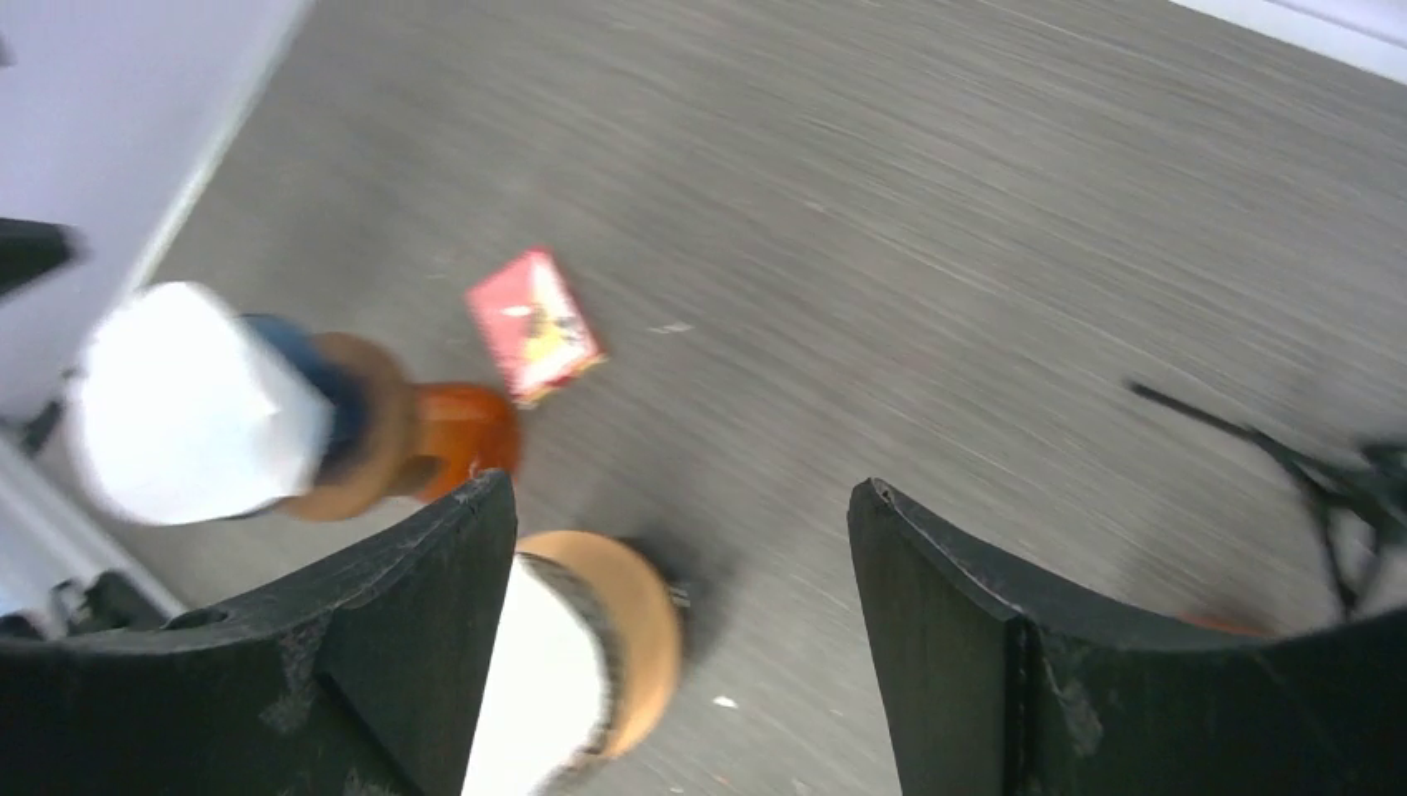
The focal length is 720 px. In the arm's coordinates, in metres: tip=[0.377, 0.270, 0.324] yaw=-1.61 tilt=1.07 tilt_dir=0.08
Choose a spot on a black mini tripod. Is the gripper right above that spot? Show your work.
Black mini tripod: at (1351, 488)
Going straight down, the gripper lands at: (799, 525)
Gap right in the picture ≈ 0.264 m
Gap up in the picture ≈ 0.013 m
Picture right, in the arm's axes = (cos(yaw), sin(yaw)) = (cos(-1.61), sin(-1.61)) = (-0.039, -0.999)
Picture up, in the arm's axes = (-sin(yaw), cos(yaw)) = (0.999, -0.039)
Move = gap right × picture right + gap up × picture up = 0.264 × (-0.039, -0.999) + 0.013 × (0.999, -0.039) = (0.003, -0.264) m
Goal = tip + move = (0.377, 0.270) + (0.003, -0.264) = (0.380, 0.006) m
Length of the move = √(0.003² + (-0.264)²) = 0.264 m
Lined up (within 0.02 m)? 0.264 ≥ 0.02, so no
